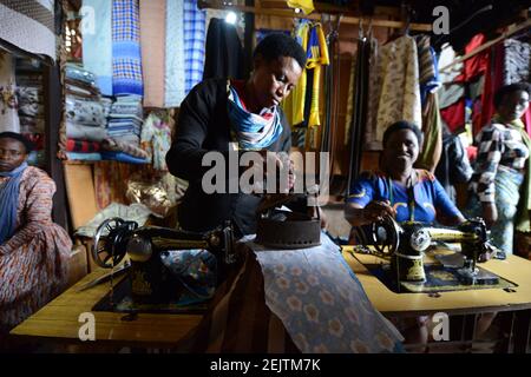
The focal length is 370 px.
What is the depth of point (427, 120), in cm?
276.6
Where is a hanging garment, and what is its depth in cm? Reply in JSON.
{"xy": [398, 85], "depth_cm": 271.0}
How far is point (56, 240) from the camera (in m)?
2.01
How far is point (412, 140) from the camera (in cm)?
204.6
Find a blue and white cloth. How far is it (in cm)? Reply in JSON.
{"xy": [323, 302], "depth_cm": 103.9}
